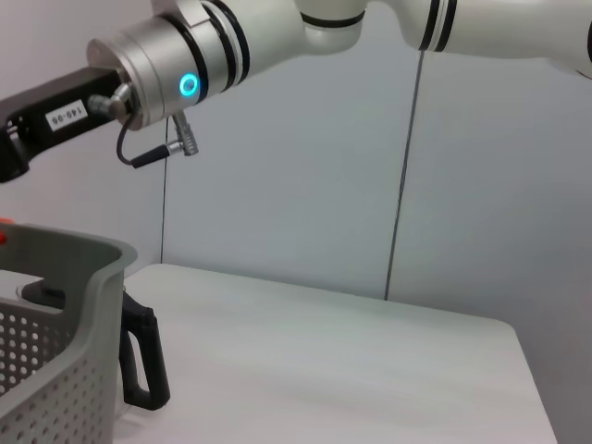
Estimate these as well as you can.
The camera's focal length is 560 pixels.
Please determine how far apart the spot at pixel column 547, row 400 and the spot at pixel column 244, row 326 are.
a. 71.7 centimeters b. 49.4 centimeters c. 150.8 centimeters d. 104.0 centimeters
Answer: b. 49.4 centimeters
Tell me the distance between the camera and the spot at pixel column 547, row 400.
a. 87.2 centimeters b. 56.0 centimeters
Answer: a. 87.2 centimeters
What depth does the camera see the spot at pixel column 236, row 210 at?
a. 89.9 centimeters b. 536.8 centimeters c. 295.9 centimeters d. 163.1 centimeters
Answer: a. 89.9 centimeters
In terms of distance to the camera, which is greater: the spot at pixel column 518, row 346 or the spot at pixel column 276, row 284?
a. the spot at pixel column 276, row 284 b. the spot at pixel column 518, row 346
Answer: a. the spot at pixel column 276, row 284
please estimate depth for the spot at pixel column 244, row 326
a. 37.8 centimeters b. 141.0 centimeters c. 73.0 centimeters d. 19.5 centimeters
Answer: c. 73.0 centimeters
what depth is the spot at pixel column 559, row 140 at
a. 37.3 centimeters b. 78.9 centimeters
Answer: b. 78.9 centimeters
